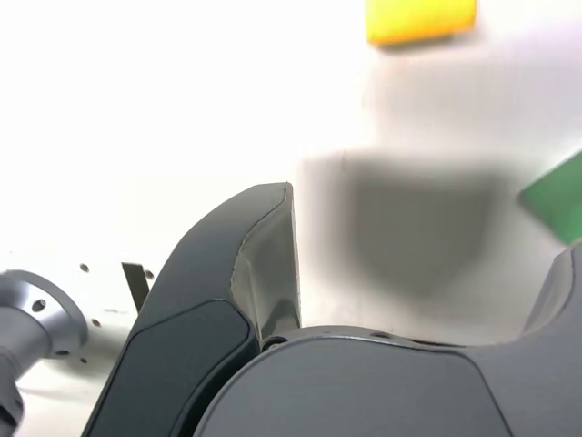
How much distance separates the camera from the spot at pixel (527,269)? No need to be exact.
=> 215 millimeters
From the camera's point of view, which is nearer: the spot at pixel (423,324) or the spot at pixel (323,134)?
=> The spot at pixel (323,134)
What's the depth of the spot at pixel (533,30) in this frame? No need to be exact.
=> 162 millimeters
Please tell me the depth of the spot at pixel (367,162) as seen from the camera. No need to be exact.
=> 208 millimeters
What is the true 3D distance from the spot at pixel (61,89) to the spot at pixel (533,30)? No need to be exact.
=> 271 millimeters
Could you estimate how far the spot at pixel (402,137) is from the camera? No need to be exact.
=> 197 millimeters
